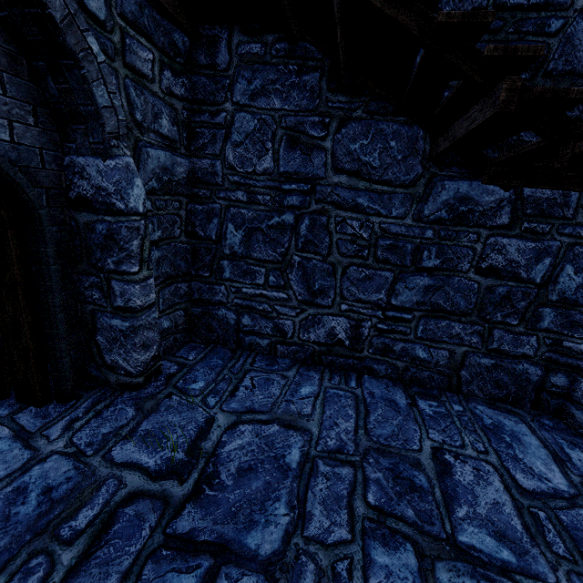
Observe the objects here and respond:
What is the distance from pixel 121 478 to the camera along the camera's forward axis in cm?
268

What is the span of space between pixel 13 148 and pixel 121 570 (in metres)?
3.59

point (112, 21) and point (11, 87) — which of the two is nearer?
point (11, 87)

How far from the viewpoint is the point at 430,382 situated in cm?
457

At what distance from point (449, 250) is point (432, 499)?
296 cm

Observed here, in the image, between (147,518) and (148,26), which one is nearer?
(147,518)

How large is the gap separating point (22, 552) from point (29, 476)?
71cm

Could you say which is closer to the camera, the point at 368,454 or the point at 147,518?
the point at 147,518

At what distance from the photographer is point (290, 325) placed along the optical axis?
4.84 metres

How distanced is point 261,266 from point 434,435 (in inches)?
130

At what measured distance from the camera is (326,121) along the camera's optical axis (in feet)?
12.9

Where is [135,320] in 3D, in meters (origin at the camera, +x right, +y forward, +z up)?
(-1.91, 3.57, -0.35)

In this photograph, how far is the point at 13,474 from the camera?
2621 mm

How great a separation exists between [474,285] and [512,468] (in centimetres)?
221

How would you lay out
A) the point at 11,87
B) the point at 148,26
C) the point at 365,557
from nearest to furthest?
the point at 365,557, the point at 11,87, the point at 148,26

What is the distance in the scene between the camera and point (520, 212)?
3.72m

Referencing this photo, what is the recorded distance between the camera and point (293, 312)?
4762 millimetres

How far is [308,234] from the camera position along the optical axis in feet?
14.4

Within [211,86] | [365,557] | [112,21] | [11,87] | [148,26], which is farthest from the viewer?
[211,86]

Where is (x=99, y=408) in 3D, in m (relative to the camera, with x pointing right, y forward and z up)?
(-2.29, 3.49, -1.40)

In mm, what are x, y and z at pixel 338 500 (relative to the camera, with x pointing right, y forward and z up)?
(433, 2688, -1927)

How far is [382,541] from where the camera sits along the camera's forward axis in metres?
2.39

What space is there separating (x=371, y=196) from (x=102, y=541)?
4.49 m
